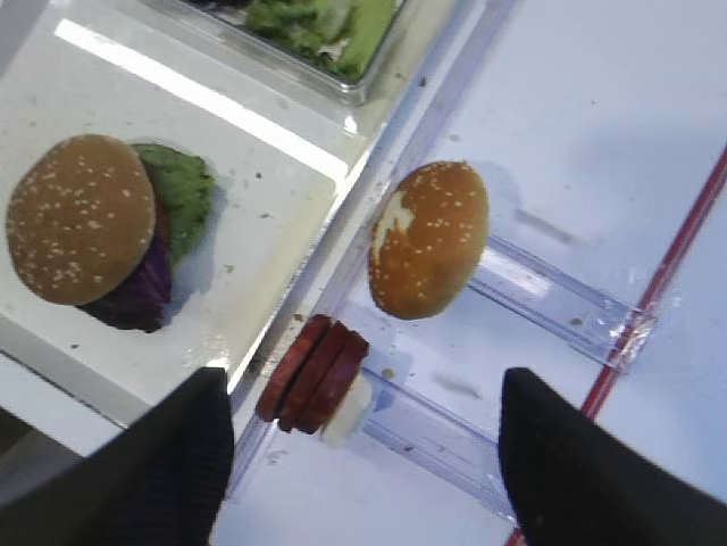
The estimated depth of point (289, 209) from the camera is 351 mm.
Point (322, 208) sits 350 mm from the camera.
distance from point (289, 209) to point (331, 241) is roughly 33 mm
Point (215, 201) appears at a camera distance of 353 mm.
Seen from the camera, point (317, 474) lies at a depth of 341 mm.
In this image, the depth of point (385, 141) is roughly 354 mm.
